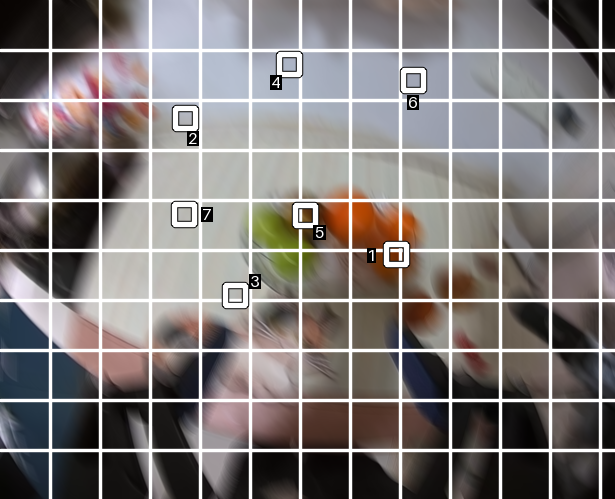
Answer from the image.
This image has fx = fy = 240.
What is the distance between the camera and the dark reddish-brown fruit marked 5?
323 mm.
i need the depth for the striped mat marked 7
387 mm.
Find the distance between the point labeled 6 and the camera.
305 mm.
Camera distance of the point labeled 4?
318 mm.
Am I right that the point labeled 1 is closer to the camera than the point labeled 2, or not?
Yep.
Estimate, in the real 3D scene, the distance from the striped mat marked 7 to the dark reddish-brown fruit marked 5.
234 mm.
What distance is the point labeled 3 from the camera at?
335 mm.
